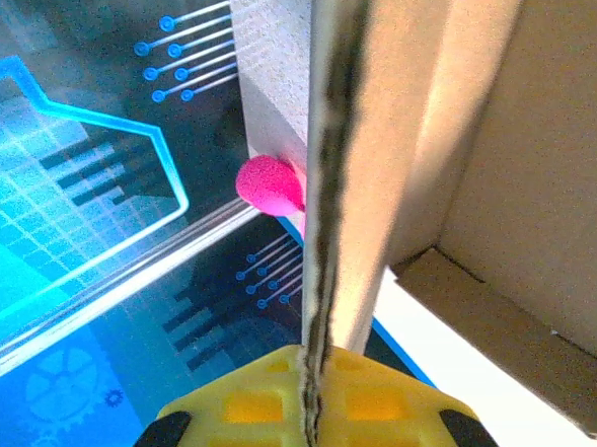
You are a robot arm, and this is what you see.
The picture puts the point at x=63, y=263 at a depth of sixty-six centimetres.
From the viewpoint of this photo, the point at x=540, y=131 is twenty-four centimetres away.
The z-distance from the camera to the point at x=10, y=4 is thirty-seven centimetres.
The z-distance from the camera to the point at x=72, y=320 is seventy-two centimetres.
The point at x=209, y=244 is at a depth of eighty-three centimetres.
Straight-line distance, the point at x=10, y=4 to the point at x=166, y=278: fifty-two centimetres.
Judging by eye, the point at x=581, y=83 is twenty-one centimetres from the camera.
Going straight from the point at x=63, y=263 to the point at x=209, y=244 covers twenty-six centimetres.
